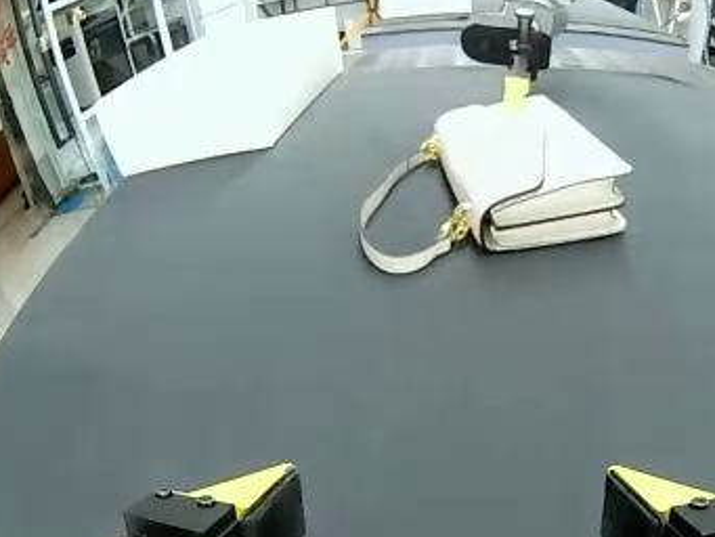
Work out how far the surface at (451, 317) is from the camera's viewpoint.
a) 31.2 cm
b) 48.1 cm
a) 31.2 cm

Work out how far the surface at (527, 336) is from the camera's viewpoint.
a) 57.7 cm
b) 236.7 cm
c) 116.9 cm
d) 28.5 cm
d) 28.5 cm

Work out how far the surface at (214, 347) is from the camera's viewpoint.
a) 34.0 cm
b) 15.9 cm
a) 34.0 cm

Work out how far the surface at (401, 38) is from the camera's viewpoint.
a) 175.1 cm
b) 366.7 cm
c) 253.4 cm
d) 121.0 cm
d) 121.0 cm

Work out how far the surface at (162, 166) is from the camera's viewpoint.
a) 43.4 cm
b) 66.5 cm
b) 66.5 cm

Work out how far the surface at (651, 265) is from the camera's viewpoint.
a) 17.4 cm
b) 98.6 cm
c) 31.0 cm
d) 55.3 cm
c) 31.0 cm

